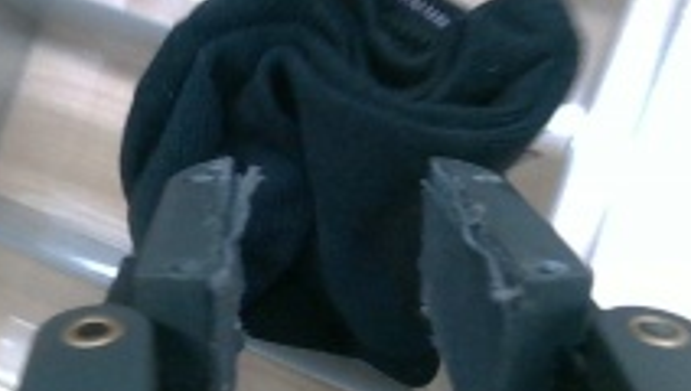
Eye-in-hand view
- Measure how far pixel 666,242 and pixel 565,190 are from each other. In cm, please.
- 8.9 cm
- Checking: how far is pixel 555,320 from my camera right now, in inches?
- 3.0 in
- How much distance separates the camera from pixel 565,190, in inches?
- 4.7 in
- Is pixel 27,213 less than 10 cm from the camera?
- No
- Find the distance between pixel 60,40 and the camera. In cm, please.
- 20.9 cm
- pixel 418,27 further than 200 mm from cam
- No
